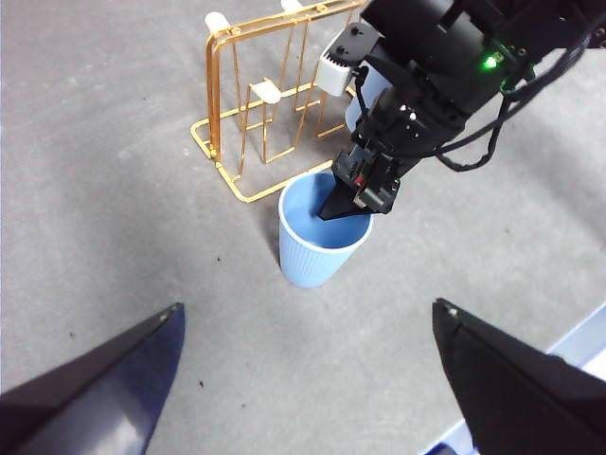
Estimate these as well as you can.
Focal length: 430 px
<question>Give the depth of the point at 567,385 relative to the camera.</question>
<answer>roughly 0.082 meters</answer>
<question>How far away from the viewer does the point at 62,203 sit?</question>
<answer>roughly 0.452 meters</answer>
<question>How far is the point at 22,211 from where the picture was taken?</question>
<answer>roughly 0.440 meters</answer>
